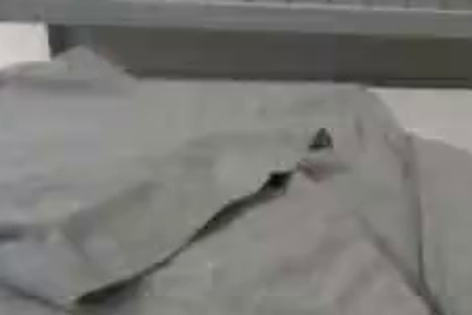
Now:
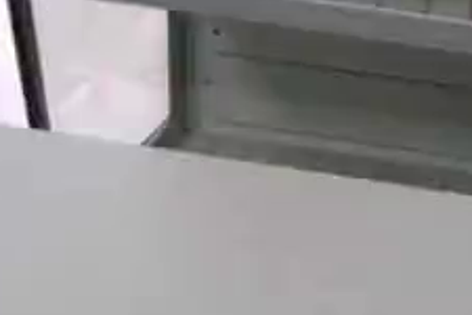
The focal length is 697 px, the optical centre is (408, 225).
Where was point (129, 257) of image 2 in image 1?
[118, 132]
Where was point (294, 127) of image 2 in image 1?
hidden
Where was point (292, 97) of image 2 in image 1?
hidden
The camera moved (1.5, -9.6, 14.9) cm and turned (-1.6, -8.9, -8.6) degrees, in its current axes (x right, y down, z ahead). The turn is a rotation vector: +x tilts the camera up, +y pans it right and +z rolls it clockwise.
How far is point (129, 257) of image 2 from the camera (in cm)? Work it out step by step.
Same point in image 1: (118, 132)
Lens distortion: small
With the camera's turn undone = (118, 132) rotated by (1.6, 8.9, 8.6) degrees = (254, 84)
Disparity in y = 84 - 257 = -173 px
Pixels from centre = 84 - 225 = -141 px
Depth = (focal length × move down - pixels from centre × move ahead) / disparity = (697 × (-9.6) - (-141) × 14.9) / (-173) = (-6691.2 - (-2100.9)) / (-173) = -4590.3 / (-173) = 26.5 cm
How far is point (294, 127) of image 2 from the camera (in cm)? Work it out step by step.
Same point in image 1: hidden, so can't triangulate
Estimated depth ≈ 129.3 cm
